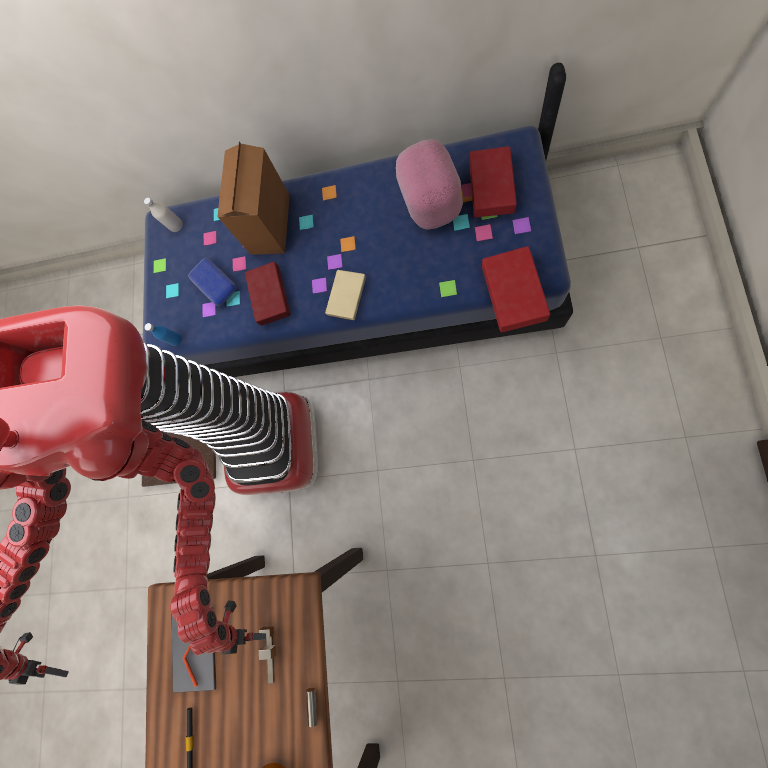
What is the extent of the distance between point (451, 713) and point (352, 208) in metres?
2.431

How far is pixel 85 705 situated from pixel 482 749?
209.9 centimetres

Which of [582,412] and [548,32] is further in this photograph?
[582,412]

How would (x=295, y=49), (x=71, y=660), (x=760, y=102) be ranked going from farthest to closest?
1. (x=71, y=660)
2. (x=760, y=102)
3. (x=295, y=49)

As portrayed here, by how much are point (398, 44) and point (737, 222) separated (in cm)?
179.4

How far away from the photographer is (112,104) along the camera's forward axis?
187.5 centimetres

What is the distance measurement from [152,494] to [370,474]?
4.259ft

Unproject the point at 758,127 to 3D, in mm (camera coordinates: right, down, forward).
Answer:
(1632, -1118, 1932)

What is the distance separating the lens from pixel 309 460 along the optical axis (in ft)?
7.475

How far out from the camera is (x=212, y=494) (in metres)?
1.278

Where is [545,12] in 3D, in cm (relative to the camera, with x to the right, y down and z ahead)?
(61.2, -140.7, 167.9)

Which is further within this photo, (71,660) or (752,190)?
(71,660)

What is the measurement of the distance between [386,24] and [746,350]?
212.0cm

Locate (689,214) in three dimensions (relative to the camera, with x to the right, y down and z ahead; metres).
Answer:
(1.594, -0.884, 2.314)

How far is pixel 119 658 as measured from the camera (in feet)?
7.924

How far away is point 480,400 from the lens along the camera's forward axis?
2.326 meters

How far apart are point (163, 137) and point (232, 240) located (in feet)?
1.735

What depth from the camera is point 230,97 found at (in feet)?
6.230

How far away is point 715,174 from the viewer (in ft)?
7.433

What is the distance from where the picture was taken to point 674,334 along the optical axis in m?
2.212

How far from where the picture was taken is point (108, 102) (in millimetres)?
1864

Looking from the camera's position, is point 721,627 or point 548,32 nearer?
point 548,32

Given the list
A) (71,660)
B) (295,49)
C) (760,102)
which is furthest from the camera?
(71,660)
